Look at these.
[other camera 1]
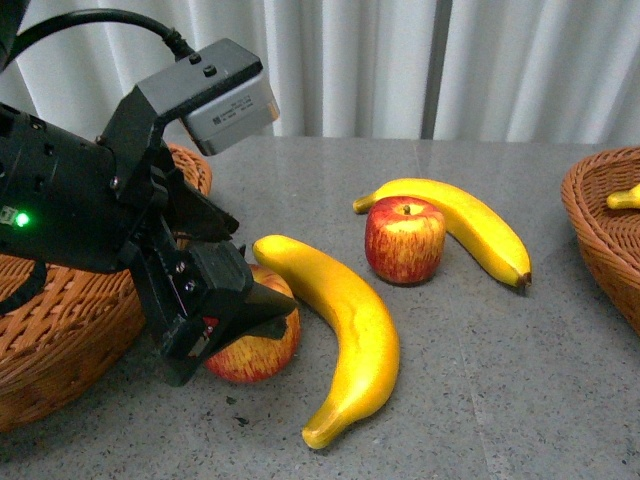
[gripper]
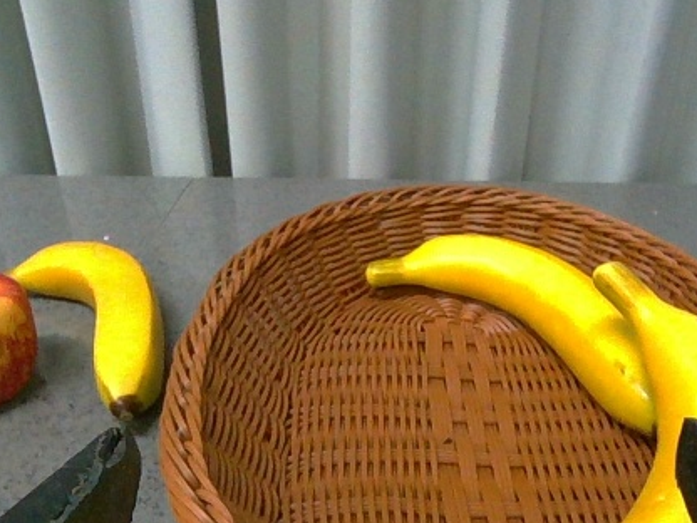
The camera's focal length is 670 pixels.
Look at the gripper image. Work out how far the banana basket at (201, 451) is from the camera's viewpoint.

23.0 centimeters.

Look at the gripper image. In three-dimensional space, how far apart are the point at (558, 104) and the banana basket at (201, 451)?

52.3 centimeters.

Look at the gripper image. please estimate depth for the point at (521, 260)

38.6 centimeters.

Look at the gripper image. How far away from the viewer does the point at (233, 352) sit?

31.2 centimeters.

